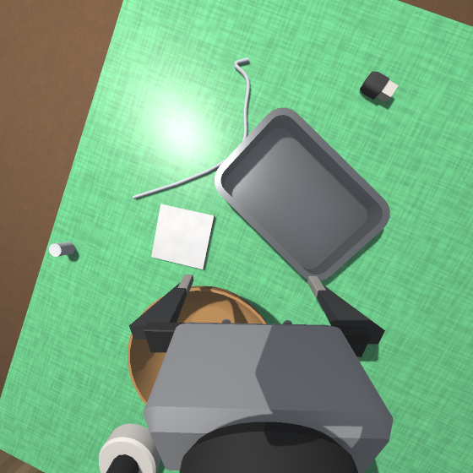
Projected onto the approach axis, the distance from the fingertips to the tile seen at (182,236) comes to 8.4 cm.
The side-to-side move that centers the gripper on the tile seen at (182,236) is 8.8 cm left.
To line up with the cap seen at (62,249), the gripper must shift left.
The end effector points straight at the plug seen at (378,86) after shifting 14.6 cm right and 17.6 cm up.
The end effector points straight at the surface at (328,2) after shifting 9.3 cm right and 27.2 cm up.
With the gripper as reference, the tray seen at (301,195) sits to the right.
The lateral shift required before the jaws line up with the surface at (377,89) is 14.5 cm right.
